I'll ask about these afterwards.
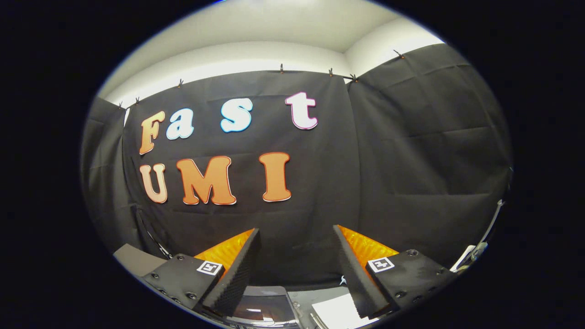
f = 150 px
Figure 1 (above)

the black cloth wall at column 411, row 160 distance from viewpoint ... 69.9 cm
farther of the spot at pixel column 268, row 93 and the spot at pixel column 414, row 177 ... the spot at pixel column 268, row 93
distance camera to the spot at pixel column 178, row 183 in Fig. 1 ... 71.6 cm
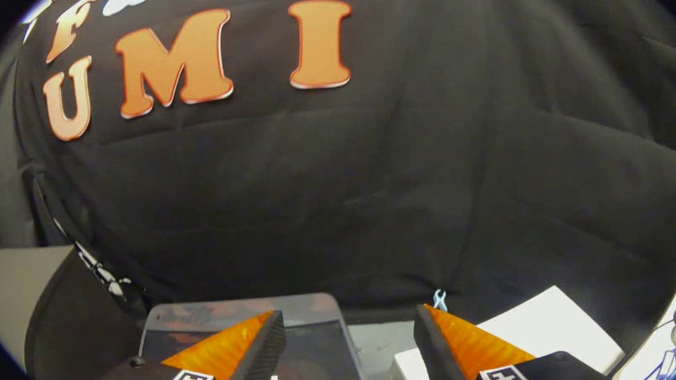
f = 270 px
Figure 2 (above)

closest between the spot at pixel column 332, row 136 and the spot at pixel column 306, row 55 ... the spot at pixel column 306, row 55
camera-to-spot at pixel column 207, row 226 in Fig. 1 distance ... 77.0 cm
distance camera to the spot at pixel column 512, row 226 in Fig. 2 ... 87.9 cm
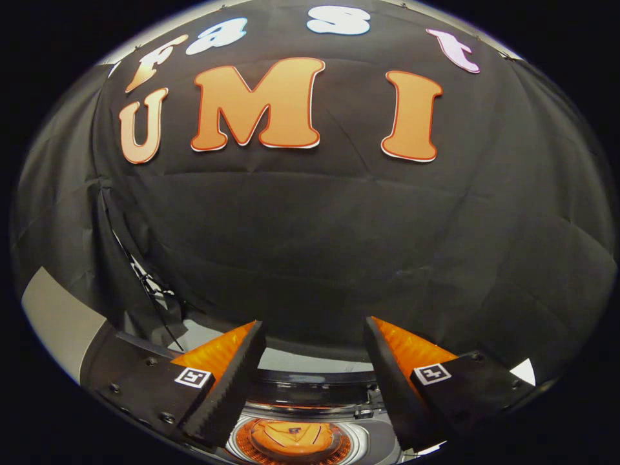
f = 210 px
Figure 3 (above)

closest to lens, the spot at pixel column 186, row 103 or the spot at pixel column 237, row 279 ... the spot at pixel column 186, row 103
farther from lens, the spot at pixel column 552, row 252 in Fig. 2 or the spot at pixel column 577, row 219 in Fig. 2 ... the spot at pixel column 552, row 252 in Fig. 2
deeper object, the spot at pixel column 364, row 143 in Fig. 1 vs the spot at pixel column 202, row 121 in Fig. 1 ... the spot at pixel column 364, row 143 in Fig. 1
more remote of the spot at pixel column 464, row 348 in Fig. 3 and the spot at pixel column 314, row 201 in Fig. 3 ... the spot at pixel column 464, row 348 in Fig. 3
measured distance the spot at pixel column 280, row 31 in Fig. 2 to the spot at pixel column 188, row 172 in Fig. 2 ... 56.8 cm
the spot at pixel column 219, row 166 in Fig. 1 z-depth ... 79.0 cm
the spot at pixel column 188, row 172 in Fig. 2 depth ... 77.4 cm
